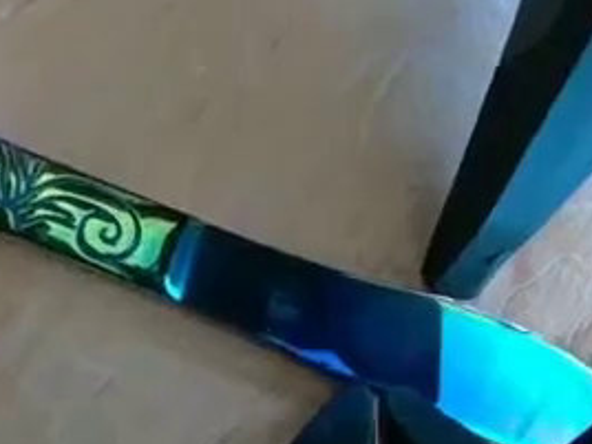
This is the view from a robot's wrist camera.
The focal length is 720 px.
**How far do you reckon pixel 7,20 is from pixel 281,400 in cm?**
Just about 7.3 cm.

**What is the true 3D distance from pixel 482,76 to pixel 491,356 in cm?**
Around 5.5 cm.

**Straight-line distance, pixel 175,286 to pixel 573,171 in cm?**
Close to 6.8 cm.

**Report the depth value at pixel 281,400. (Unit: cm)**
Somewhere near 11.6 cm.

